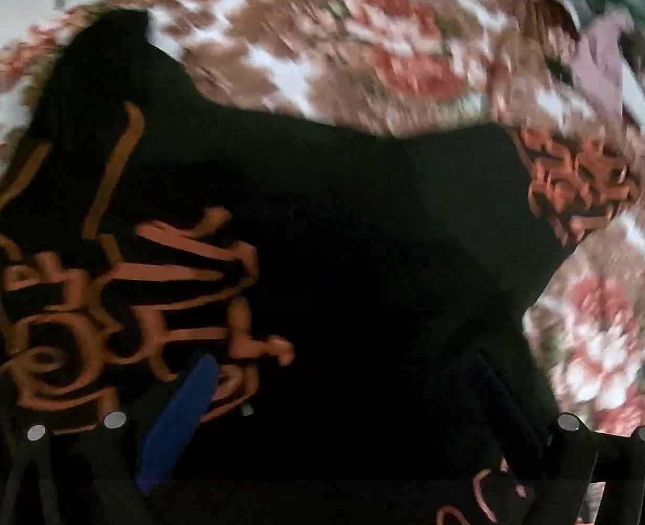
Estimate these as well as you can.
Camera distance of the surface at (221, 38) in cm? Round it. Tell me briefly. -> About 36 cm.
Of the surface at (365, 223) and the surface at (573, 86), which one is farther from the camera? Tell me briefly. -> I'd go with the surface at (573, 86).
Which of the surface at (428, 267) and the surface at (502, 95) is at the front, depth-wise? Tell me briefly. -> The surface at (428, 267), by the look of it.
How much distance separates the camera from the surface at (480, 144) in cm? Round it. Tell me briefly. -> About 33 cm.
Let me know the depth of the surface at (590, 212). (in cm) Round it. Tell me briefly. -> Close to 34 cm.
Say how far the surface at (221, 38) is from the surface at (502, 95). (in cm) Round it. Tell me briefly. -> ~43 cm
